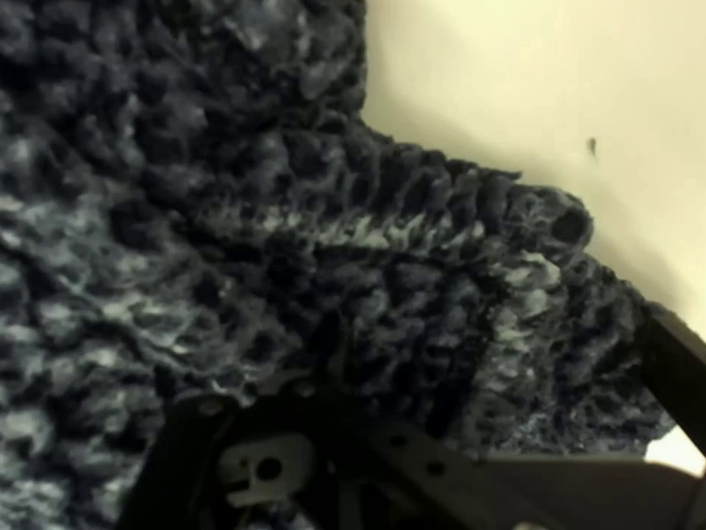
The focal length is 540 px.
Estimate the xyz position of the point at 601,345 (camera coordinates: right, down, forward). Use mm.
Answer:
(70, 23, 148)

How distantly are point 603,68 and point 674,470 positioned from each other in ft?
0.379

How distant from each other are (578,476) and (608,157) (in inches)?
4.29

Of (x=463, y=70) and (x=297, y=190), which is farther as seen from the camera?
(x=463, y=70)

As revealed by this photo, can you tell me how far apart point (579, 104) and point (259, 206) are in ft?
0.329

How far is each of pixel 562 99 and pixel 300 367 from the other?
0.108 metres

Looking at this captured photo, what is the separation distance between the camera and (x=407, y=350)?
0.140 metres

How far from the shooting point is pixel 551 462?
0.092 metres

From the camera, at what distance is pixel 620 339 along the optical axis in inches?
5.88

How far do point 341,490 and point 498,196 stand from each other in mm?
82

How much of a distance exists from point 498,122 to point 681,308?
0.094 m

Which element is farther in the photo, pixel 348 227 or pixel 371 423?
pixel 348 227

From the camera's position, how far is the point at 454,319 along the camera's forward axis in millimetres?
140

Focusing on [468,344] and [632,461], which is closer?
[632,461]

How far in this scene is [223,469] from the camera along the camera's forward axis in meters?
0.102

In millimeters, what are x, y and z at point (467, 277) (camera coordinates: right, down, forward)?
(30, 3, 140)

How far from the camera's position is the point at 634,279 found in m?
0.176

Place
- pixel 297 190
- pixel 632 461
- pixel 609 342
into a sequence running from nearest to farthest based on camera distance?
pixel 632 461, pixel 297 190, pixel 609 342

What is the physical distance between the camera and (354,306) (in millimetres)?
135

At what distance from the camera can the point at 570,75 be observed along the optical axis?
155 millimetres

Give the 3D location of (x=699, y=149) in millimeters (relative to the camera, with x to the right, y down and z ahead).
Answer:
(108, -36, 161)

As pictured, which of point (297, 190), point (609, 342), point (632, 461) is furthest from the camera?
point (609, 342)

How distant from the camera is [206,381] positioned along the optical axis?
13.1 cm
